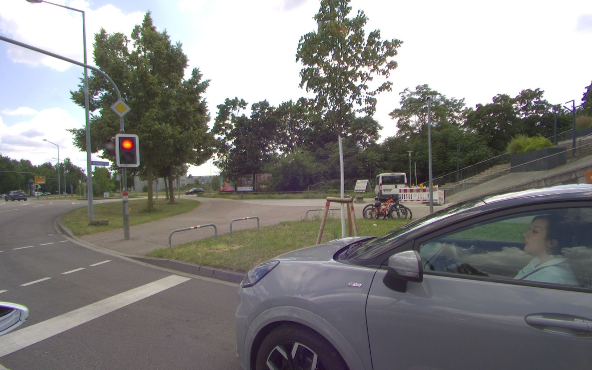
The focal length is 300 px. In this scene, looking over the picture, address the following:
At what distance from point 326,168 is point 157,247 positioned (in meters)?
39.1

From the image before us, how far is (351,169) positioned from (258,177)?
51.7 ft

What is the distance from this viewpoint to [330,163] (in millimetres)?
48487

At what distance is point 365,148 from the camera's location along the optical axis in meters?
49.5

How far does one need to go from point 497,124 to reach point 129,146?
42.1 metres

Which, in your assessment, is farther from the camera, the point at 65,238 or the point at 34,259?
the point at 65,238

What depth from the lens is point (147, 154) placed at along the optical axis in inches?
779

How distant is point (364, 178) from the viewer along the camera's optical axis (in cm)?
4361

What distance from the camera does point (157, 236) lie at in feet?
32.1

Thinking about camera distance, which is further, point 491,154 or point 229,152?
point 229,152

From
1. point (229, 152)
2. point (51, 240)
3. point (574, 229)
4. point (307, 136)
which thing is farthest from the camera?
point (307, 136)

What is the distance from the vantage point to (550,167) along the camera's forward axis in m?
17.2

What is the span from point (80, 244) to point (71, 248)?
28.8 inches

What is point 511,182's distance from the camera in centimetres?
1790

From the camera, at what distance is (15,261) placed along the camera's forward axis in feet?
21.7

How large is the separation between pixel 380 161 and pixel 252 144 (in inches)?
839

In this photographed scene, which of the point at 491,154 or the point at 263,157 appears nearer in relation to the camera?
the point at 491,154

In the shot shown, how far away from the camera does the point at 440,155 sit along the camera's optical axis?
1605 inches

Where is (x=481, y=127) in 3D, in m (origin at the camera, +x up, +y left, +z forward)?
(7.80, -23.90, 39.10)

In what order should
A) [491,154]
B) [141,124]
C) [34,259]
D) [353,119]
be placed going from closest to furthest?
[353,119] → [34,259] → [141,124] → [491,154]

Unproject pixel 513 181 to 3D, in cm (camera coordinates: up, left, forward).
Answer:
(51, -1295, 1803)

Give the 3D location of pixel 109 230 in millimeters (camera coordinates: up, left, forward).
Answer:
(-1455, 7063, 11446)

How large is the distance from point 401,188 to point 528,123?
29949mm
